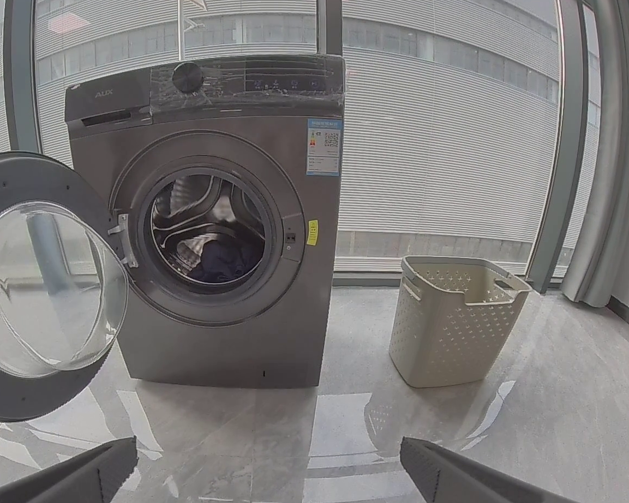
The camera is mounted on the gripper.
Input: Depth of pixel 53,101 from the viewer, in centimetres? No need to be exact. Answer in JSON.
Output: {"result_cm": 97}
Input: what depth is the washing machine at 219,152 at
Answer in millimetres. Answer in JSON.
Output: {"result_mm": 535}
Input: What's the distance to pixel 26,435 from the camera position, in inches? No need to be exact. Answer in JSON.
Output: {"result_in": 16}
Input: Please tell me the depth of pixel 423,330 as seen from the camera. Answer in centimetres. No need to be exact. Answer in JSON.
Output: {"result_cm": 76}
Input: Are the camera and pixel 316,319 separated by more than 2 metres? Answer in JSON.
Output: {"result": false}
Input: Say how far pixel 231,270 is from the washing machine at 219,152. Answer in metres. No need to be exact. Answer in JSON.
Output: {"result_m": 0.31}
